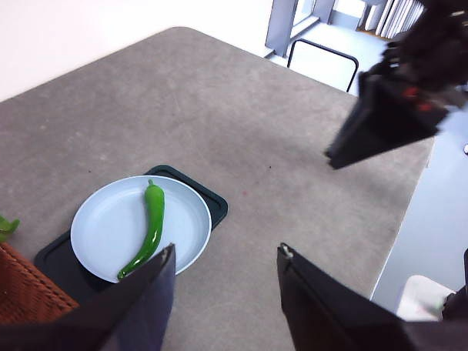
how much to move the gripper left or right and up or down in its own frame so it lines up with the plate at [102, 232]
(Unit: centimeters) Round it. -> 19 to the left; 18 down
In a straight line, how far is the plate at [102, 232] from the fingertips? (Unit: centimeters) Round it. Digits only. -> 44
